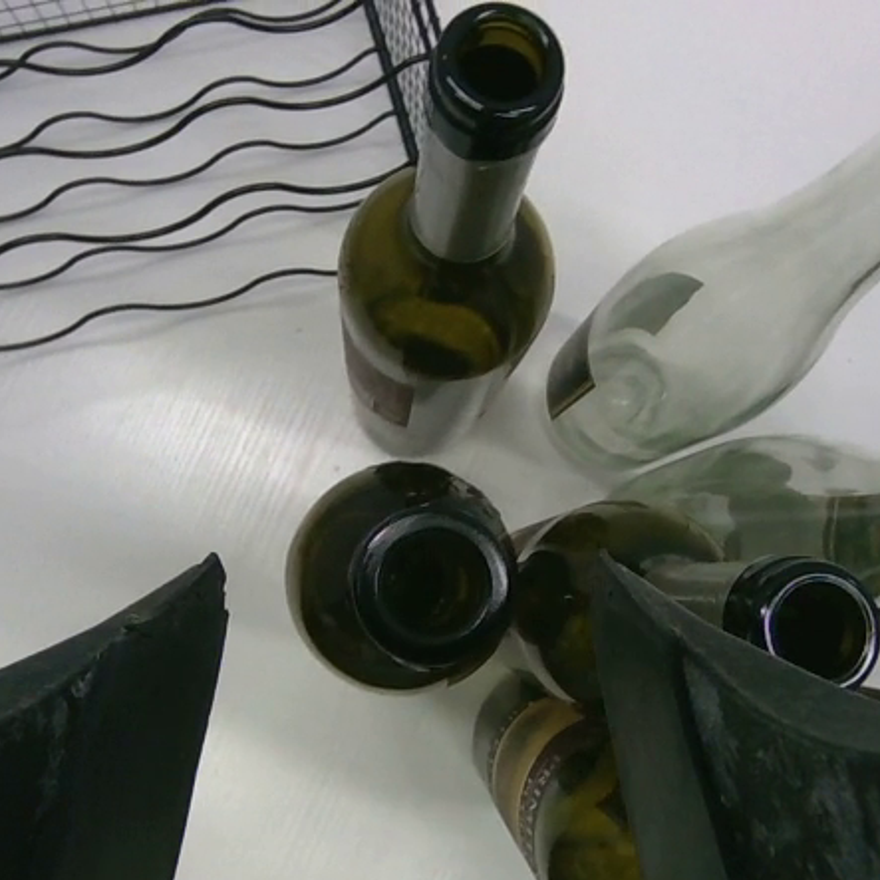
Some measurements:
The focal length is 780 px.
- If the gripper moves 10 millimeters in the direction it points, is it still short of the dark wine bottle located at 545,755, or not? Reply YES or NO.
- YES
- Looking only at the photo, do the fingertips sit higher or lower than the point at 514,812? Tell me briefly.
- The fingertips are higher in the photo.
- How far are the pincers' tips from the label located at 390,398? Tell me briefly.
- The gap is 173 millimeters.
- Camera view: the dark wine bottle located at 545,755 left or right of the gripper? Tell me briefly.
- I'm going with right.
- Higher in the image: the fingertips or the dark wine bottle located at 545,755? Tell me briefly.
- In the image, the fingertips appear higher than the dark wine bottle located at 545,755.
